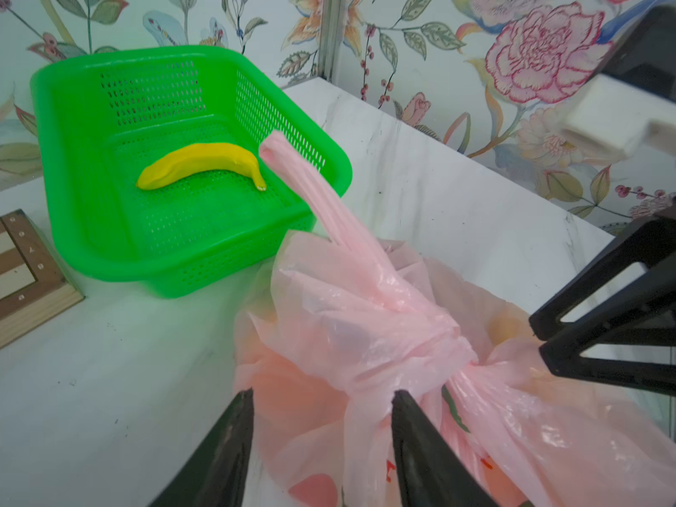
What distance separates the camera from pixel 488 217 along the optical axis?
1.457ft

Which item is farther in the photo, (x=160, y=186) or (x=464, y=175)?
(x=464, y=175)

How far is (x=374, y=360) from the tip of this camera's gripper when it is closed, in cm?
4.3

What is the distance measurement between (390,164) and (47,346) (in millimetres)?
480

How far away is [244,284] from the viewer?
12.19 inches

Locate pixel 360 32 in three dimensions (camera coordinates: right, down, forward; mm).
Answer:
(48, -454, 618)

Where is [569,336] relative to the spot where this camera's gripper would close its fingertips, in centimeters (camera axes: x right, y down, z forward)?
(11.8, -1.1, 5.1)

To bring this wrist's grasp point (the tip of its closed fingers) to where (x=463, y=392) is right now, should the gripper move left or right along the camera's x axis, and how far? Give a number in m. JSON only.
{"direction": "right", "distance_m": 0.071}

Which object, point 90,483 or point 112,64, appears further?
point 112,64

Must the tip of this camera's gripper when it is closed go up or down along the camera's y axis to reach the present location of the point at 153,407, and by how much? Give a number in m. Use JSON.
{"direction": "down", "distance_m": 0.070}

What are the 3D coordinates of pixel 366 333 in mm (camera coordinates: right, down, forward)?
(13, 35, 134)

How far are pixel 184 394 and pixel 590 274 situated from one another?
0.298 meters

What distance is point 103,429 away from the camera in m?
0.216

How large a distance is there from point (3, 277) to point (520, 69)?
723 millimetres

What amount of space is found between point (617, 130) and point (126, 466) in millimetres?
345

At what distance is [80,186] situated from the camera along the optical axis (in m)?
0.251

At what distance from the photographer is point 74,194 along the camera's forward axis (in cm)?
23.4

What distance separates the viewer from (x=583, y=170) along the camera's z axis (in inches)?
19.91

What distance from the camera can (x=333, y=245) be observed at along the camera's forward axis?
16.4 centimetres

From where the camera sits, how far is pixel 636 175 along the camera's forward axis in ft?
1.537

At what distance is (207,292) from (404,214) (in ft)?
0.919

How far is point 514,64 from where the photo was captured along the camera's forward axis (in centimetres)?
48.9

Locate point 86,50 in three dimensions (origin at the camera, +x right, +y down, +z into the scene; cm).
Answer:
(-34.5, -26.0, 36.5)

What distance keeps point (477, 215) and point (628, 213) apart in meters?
0.277

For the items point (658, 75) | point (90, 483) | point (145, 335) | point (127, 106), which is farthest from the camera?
point (127, 106)

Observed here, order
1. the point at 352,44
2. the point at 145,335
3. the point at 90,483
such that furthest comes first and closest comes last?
1. the point at 352,44
2. the point at 145,335
3. the point at 90,483

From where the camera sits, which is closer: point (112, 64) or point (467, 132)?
point (112, 64)
